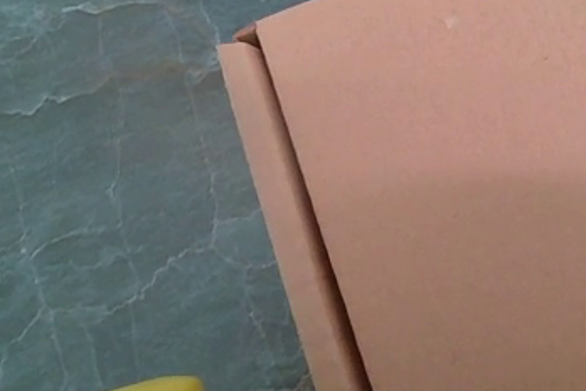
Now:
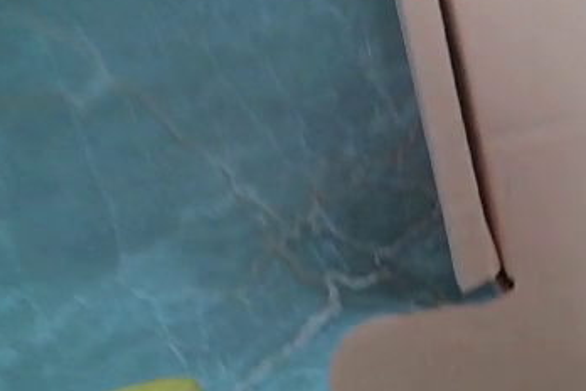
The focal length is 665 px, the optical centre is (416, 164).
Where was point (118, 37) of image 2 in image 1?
[236, 16]
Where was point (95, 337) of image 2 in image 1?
[181, 302]
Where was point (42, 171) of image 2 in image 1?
[155, 136]
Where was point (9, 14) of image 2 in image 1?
out of view
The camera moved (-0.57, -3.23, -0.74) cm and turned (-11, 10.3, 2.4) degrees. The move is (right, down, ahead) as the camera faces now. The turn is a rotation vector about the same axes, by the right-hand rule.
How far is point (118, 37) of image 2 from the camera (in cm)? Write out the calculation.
Same point in image 1: (236, 16)
Lens distortion: small
Corrected for the turn = (236, 16) rotated by (11, -10.3, -2.4) degrees = (72, -131)
Shift in y = -131 - 37 = -168 px
Pixels from centre = -131 - 164 = -295 px
Depth = (focal length * move down - pixels from centre * move ahead) / shift = (665 * (-3.23) - (-295) * (-0.74)) / (-168) = (-2147.95 - 218.3) / (-168) = -2366.25 / (-168) = 14.1 cm
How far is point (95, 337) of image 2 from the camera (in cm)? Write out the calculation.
Same point in image 1: (181, 302)
Lens distortion: small
Corrected for the turn = (181, 302) rotated by (11, -10.3, -2.4) degrees = (47, 191)
Shift in y = 191 - 337 = -146 px
Pixels from centre = 191 - 164 = 27 px
Depth = (focal length * move down - pixels from centre * move ahead) / shift = (665 * (-3.23) - 27 * (-0.74)) / (-146) = (-2147.95 - (-19.98)) / (-146) = -2127.97 / (-146) = 14.6 cm
